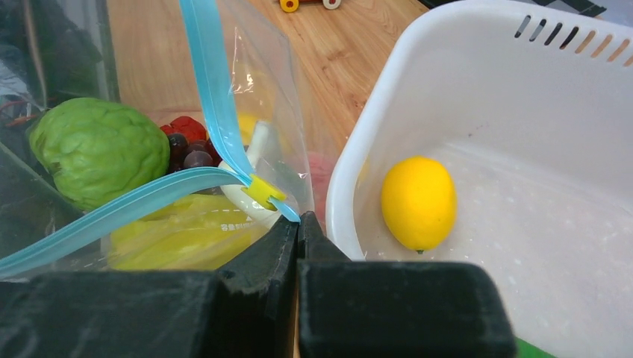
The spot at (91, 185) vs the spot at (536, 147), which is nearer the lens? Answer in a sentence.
The spot at (91, 185) is the nearer one.
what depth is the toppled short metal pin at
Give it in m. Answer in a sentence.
I can't see the toppled short metal pin here.
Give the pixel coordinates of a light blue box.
I can't spot any light blue box.
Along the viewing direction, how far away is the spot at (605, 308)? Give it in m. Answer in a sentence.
It's 0.28 metres away.
